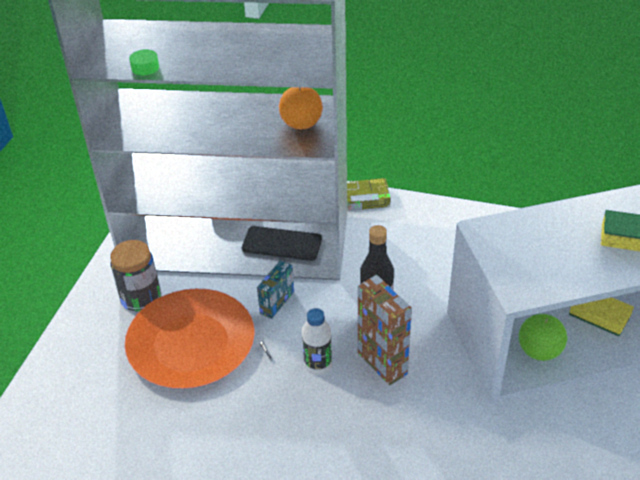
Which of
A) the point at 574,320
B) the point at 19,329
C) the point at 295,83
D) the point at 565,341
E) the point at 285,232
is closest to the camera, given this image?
the point at 295,83

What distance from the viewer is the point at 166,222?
5.966 feet

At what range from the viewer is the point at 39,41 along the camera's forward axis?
12.811 ft

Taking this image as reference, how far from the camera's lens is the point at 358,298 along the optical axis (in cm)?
145.8

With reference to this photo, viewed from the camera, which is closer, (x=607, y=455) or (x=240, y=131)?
(x=607, y=455)

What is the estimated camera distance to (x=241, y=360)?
5.011 ft

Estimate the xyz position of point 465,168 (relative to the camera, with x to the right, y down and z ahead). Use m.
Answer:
(0.527, -0.259, 3.174)

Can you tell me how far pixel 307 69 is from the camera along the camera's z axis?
141.9 centimetres

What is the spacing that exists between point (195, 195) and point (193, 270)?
157 millimetres

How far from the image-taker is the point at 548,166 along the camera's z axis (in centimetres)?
316.8

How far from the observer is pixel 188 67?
143.4 centimetres

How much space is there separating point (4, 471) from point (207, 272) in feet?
1.705

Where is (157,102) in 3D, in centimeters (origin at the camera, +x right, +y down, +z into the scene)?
(-30.1, -25.5, 162.1)

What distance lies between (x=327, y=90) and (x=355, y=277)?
6.512ft

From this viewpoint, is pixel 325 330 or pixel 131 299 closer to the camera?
pixel 325 330

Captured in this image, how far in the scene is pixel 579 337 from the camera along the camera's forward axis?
5.097 ft

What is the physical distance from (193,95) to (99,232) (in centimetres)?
146.5
